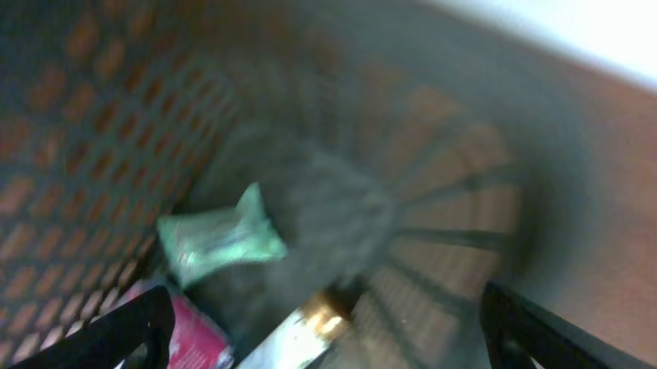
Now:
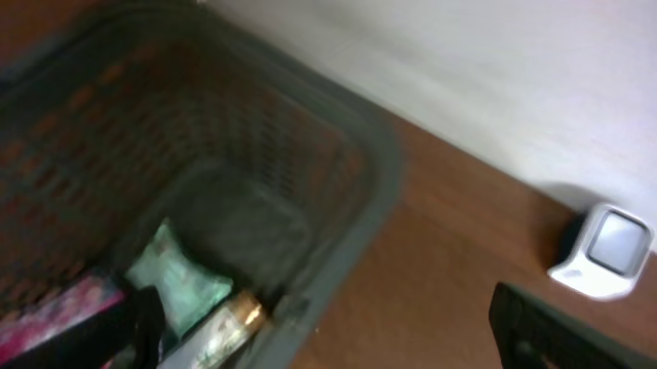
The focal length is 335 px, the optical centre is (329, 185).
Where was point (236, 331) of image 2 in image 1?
[314, 340]
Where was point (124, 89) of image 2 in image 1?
[119, 64]
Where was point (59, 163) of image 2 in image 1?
[65, 178]
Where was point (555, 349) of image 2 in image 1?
on the gripper
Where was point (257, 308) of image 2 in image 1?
[335, 312]
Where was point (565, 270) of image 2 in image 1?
out of view
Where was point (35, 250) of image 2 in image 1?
[80, 269]
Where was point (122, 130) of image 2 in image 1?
[135, 117]
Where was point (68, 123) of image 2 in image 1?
[55, 129]
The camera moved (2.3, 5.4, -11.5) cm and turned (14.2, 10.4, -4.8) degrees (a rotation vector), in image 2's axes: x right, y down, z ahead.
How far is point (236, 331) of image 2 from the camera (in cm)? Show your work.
Same point in image 1: (314, 340)
Lens distortion: small
Corrected for the turn = (314, 340) rotated by (-14.2, -10.4, 4.8) degrees = (224, 459)
Shift in y = 459 − 331 = 128 px
Pixels from centre = 459 − 185 = 274 px
Depth = (focal length × move down − pixels from centre × move ahead) ÷ shift = (335 × 5.4 − 274 × (-11.5)) ÷ 128 = (1809 − (-3151)) ÷ 128 = 4960 ÷ 128 = 38.8 cm
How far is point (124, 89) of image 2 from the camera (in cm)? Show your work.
Same point in image 1: (119, 64)
Lens distortion: small
Corrected for the turn = (119, 64) rotated by (-14.2, -10.4, 4.8) degrees = (50, 121)
Shift in x = 50 − 124 = -74 px
Pixels from centre = 50 − 329 = -279 px
Depth = (focal length × move right − pixels from centre × move ahead) ÷ shift = (335 × 2.3 − (-279) × (-11.5)) ÷ (-74) = (770.5 − 3208.5) ÷ (-74) = -2438 ÷ (-74) = 32.9 cm
